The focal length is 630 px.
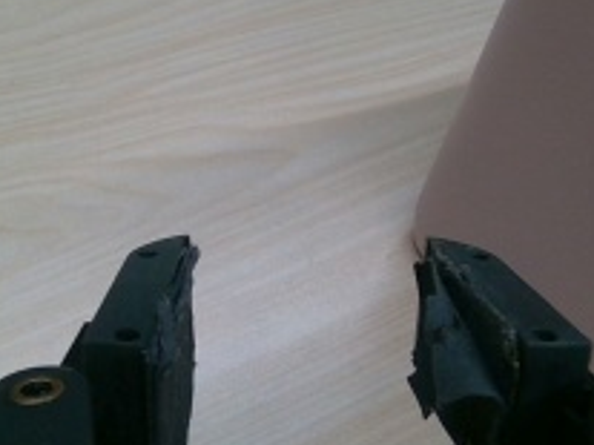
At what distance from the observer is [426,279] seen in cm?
10.4

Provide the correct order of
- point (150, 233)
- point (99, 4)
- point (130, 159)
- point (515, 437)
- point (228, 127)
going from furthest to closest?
point (99, 4)
point (228, 127)
point (130, 159)
point (150, 233)
point (515, 437)

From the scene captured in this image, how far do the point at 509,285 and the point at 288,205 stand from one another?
145mm

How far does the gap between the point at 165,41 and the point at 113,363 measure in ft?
0.782

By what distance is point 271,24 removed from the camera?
31.1 cm

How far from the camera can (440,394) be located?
0.272ft

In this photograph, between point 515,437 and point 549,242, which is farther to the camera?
point 549,242

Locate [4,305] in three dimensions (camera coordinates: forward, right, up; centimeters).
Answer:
(18.1, -8.8, -2.5)

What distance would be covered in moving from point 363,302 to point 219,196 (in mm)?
65

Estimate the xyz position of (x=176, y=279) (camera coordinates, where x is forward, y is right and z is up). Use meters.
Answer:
(0.092, -0.018, -0.009)

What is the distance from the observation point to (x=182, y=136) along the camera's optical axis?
0.245 m

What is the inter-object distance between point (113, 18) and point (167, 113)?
73 millimetres

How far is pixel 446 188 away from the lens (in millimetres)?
194

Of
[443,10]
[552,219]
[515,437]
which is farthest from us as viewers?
[443,10]

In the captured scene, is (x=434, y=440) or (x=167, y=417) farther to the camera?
(x=434, y=440)

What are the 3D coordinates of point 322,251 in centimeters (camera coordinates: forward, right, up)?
(21.8, 0.9, -1.0)

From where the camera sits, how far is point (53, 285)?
0.619 ft

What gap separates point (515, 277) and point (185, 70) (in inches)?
8.34

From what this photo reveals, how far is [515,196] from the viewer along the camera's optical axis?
6.72 inches

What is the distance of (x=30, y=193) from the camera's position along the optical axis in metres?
0.211

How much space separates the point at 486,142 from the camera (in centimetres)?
17.4

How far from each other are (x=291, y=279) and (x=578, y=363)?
0.447 ft

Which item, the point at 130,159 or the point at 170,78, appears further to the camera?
the point at 170,78
